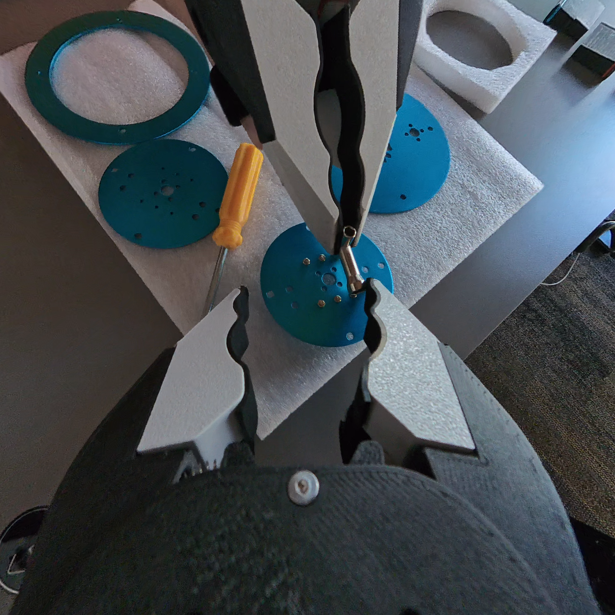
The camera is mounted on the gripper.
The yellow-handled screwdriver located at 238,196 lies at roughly 15.7 cm from the camera.
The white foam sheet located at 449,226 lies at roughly 18.7 cm from the camera.
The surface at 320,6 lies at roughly 10.9 cm from the camera.
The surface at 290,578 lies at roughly 4.0 cm from the camera.
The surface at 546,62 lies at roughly 24.5 cm from the camera.
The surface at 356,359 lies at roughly 15.8 cm from the camera.
